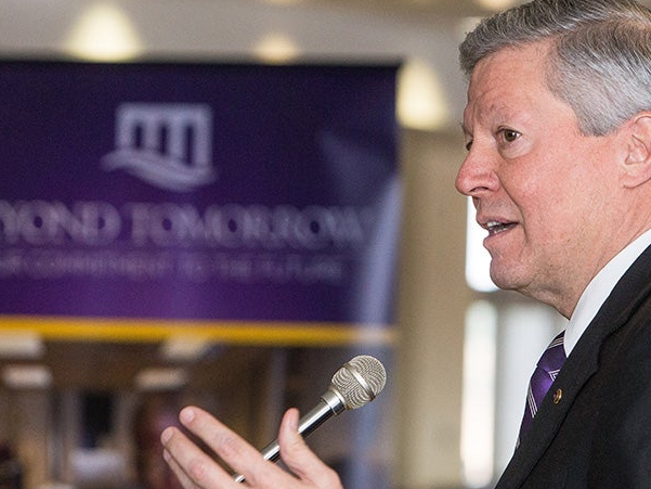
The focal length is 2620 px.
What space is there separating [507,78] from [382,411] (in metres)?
8.24

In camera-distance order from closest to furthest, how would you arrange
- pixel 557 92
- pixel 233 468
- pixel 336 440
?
pixel 233 468 → pixel 557 92 → pixel 336 440

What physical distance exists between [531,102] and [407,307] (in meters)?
18.0

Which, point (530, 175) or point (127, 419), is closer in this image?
point (530, 175)

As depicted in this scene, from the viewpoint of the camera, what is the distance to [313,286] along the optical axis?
11973 millimetres

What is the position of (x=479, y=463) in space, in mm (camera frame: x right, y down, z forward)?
(1517, 2159, 25865)

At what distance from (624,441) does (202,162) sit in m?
9.58

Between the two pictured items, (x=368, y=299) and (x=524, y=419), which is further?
(x=368, y=299)

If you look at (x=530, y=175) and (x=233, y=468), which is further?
(x=530, y=175)

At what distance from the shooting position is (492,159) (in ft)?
11.6

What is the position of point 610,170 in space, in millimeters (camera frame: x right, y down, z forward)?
(374, -97, 3440)

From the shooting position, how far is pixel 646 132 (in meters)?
3.42

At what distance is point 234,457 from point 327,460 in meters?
8.90

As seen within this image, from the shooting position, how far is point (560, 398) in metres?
3.04

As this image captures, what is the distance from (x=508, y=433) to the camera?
26.8m

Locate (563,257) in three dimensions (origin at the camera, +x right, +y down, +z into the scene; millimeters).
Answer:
(314, 17, 3457)

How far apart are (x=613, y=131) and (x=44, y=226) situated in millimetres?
8631

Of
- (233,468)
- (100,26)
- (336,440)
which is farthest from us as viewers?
(100,26)

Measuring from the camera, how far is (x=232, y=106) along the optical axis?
12.1 m

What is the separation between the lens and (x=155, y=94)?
1211 centimetres

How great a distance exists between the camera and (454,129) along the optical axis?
1817 cm

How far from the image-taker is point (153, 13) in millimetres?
14172

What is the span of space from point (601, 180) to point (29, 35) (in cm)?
1038
